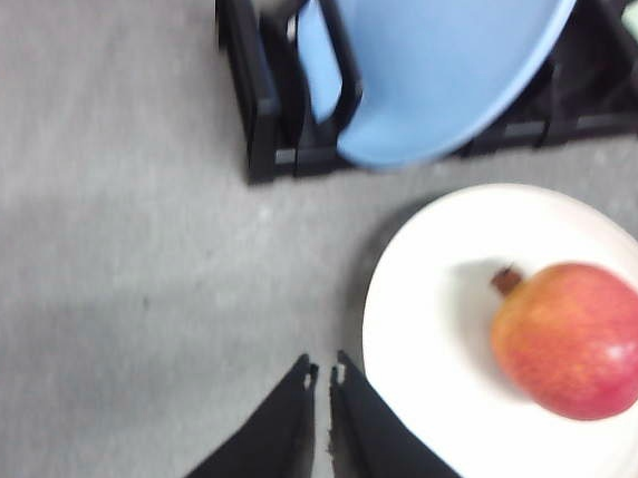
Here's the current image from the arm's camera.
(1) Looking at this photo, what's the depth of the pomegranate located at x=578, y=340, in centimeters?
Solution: Around 23.2 cm.
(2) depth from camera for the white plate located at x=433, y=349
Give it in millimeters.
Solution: Around 292 mm.
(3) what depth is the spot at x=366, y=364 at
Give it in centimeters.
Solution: Around 25.7 cm.
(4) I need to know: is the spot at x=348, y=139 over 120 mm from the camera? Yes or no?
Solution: Yes.
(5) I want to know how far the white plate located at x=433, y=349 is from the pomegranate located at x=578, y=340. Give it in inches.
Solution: Around 3.2 in.
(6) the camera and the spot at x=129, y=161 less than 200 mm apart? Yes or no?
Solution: No.
